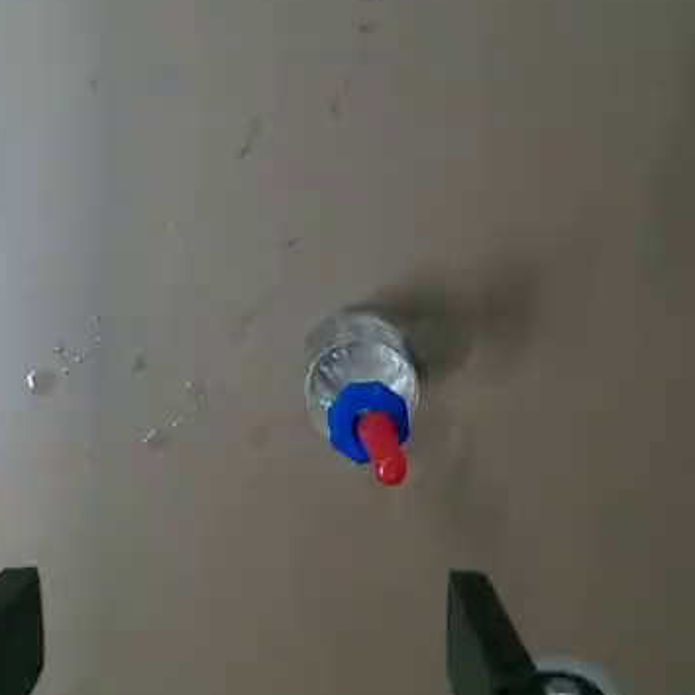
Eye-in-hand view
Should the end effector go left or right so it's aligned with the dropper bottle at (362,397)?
right
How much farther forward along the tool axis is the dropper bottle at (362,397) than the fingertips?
17.2 cm
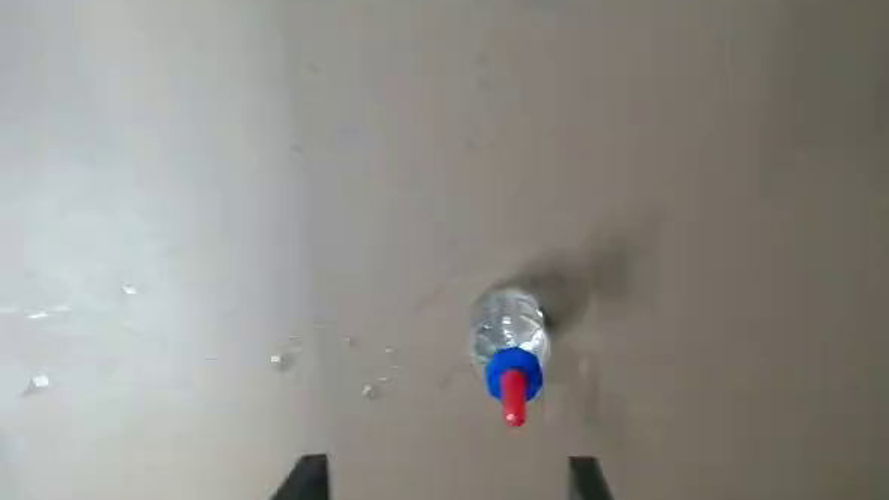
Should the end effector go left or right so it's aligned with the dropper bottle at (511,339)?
right
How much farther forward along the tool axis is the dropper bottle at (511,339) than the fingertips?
22.1 cm
